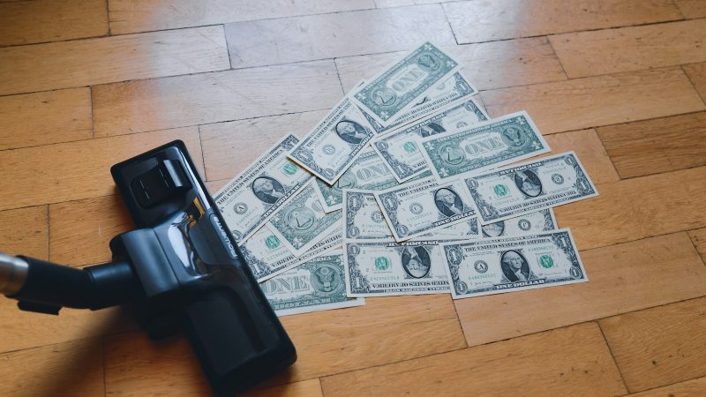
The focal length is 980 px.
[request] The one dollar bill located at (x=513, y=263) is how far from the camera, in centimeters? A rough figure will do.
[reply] The distance from the camera to the one dollar bill located at (x=513, y=263) is 115 centimeters.
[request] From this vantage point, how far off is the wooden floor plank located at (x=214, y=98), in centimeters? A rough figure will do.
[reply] Measured from the camera, the wooden floor plank located at (x=214, y=98) is 123 centimeters away.
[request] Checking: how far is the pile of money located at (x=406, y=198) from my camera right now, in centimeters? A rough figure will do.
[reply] In this image, the depth of the pile of money located at (x=406, y=198) is roughly 119 centimeters.
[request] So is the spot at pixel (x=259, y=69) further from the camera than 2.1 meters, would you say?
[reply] No.
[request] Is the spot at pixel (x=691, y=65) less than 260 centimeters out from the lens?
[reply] Yes.
